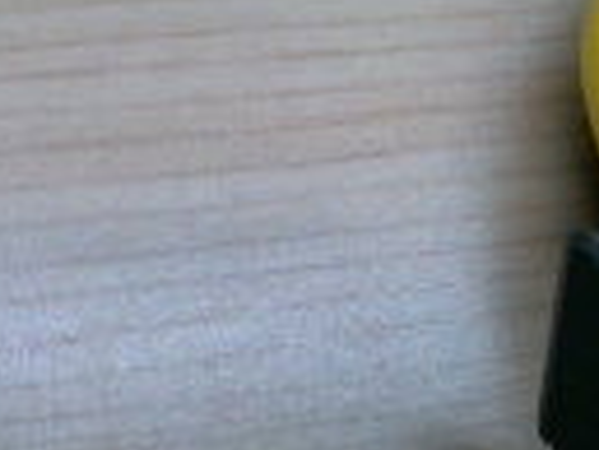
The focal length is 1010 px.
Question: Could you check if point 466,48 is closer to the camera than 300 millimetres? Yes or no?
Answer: yes

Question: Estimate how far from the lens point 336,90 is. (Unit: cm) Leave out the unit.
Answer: 13.9

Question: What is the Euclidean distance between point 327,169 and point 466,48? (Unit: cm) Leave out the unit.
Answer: 3.1

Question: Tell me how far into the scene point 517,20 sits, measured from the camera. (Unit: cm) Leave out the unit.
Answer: 15.3

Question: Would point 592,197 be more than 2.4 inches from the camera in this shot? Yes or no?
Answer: yes

